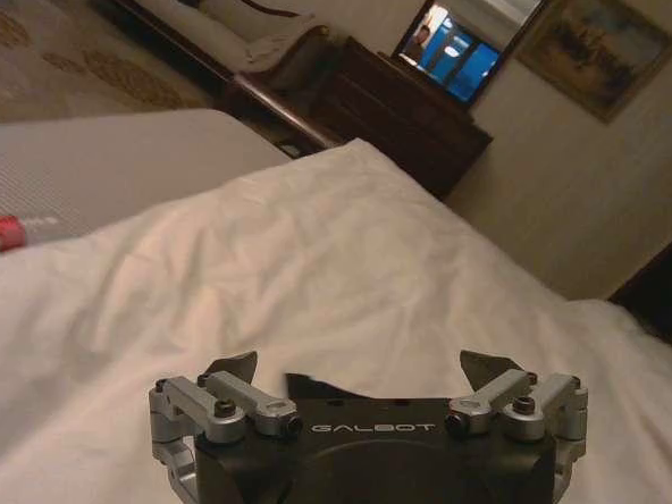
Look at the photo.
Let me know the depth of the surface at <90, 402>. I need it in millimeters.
368 mm
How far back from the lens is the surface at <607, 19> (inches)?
113.4 in
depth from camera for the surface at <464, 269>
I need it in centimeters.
116.4 cm
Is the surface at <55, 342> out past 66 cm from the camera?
nope
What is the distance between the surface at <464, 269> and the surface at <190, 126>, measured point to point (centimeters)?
89.7 cm
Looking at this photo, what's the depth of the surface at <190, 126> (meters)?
1.343 m
